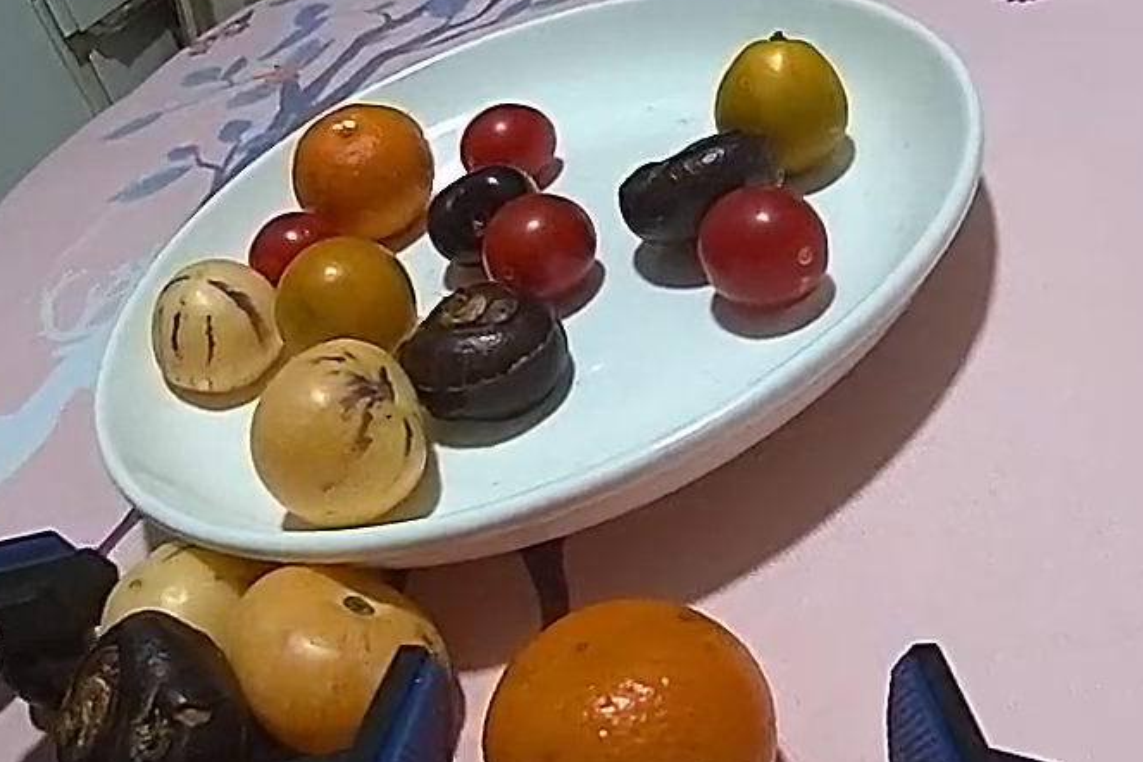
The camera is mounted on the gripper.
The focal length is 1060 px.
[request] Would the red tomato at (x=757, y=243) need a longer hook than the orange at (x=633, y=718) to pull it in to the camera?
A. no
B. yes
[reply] B.
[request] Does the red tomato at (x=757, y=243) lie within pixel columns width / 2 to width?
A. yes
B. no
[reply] A.
